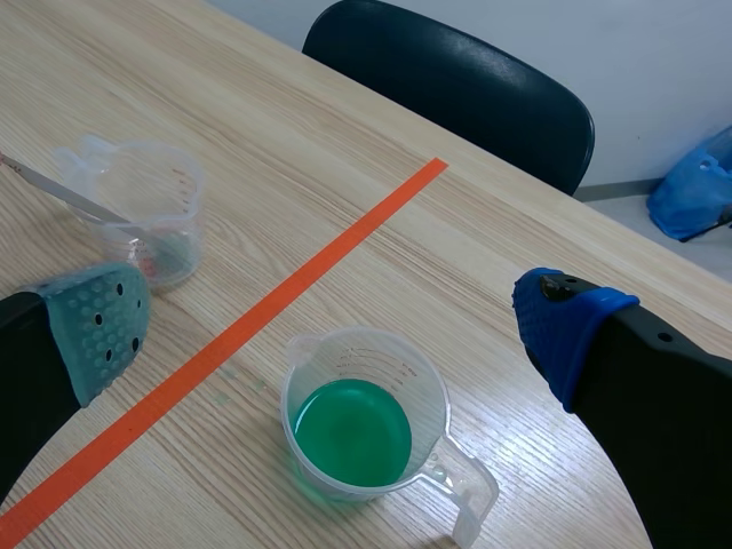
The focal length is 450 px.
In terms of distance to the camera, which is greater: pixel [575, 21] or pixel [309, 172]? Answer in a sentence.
Of the pair pixel [575, 21] and pixel [309, 172], the one farther out is pixel [575, 21].

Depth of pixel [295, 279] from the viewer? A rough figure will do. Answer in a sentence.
The camera sees pixel [295, 279] at a depth of 39 cm.

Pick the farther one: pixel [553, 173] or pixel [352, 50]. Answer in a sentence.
Out of pixel [553, 173] and pixel [352, 50], the one further from the camera is pixel [352, 50].

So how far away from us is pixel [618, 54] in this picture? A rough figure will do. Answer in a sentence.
The camera depth at pixel [618, 54] is 118 cm.

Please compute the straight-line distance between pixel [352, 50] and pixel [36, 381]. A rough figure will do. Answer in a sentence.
The distance of pixel [352, 50] from pixel [36, 381] is about 64 cm.

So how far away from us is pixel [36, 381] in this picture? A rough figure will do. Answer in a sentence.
The distance between the lens and pixel [36, 381] is 8 cm.

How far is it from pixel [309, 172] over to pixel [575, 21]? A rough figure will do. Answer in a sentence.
A straight line from pixel [309, 172] to pixel [575, 21] would be 95 cm long.

